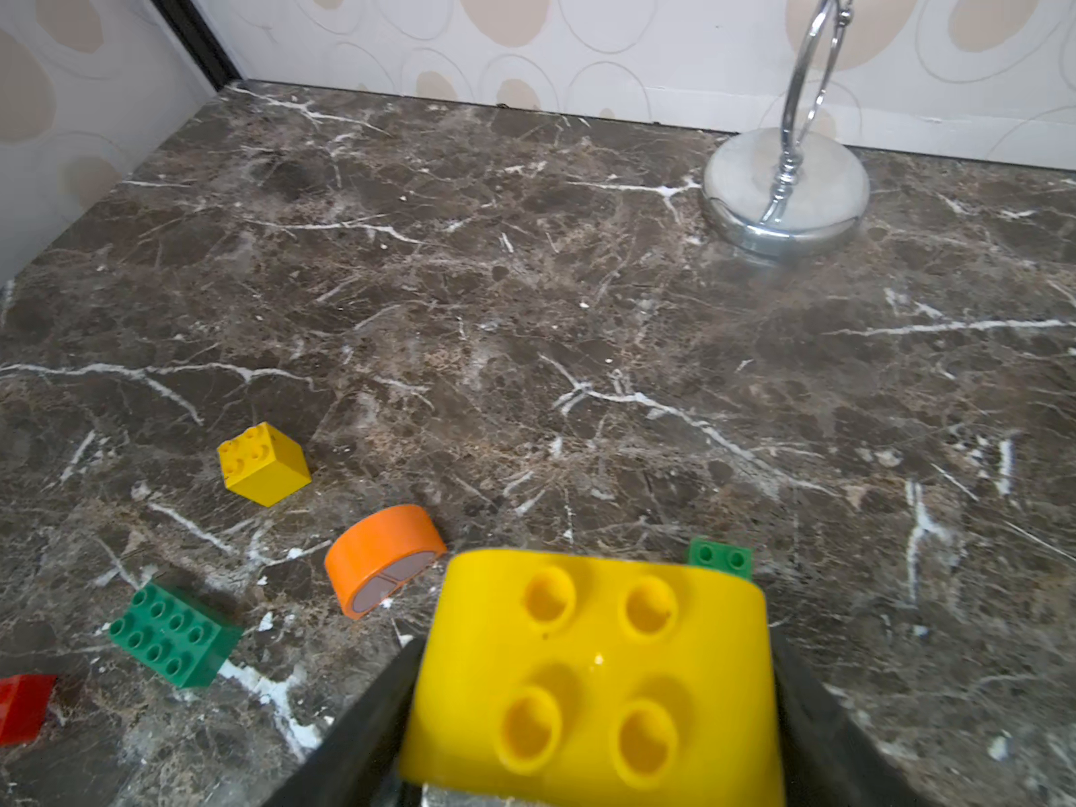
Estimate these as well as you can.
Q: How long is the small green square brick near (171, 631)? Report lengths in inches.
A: 2.6 inches
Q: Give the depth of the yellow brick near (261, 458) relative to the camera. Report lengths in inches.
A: 11.2 inches
